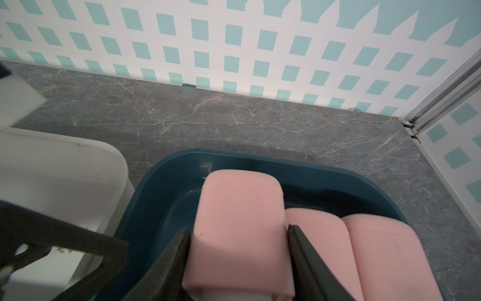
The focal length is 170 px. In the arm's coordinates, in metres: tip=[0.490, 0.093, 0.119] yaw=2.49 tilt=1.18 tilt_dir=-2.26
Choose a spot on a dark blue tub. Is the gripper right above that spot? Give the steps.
Dark blue tub: at (329, 189)
Spot straight below the gripper: (228, 270)
Offset right in the image ≈ 0.116 m
Offset up in the image ≈ 0.071 m
Image right, in the arm's axes = (cos(yaw), sin(yaw)) = (cos(2.49), sin(2.49)) = (-0.795, 0.606)
Image up, in the arm's axes = (-sin(yaw), cos(yaw)) = (-0.606, -0.795)
Move = offset right × image right + offset up × image up = 0.116 × (-0.795, 0.606) + 0.071 × (-0.606, -0.795) = (-0.135, 0.014) m
Goal = tip + move = (0.490, 0.093) + (-0.135, 0.014) = (0.355, 0.107) m
Distance to move = √((-0.135)² + 0.014²) = 0.136 m
Lined up (within 0.02 m)? 0.136 ≥ 0.02, so no
